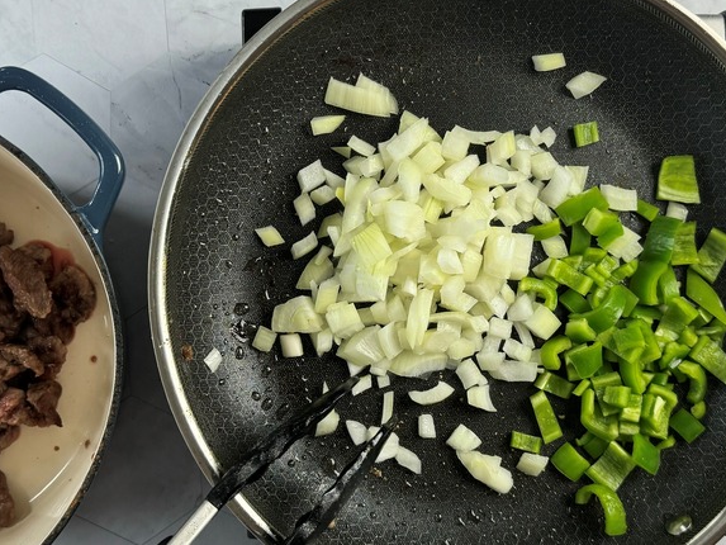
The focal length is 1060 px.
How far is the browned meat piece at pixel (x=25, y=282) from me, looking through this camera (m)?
0.483 m

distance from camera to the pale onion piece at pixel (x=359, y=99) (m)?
0.513 m

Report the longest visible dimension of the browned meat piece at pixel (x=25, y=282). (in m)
0.037 m

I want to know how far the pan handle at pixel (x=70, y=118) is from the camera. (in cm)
47.6 cm

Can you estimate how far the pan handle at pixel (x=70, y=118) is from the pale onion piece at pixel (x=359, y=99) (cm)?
13.5 cm

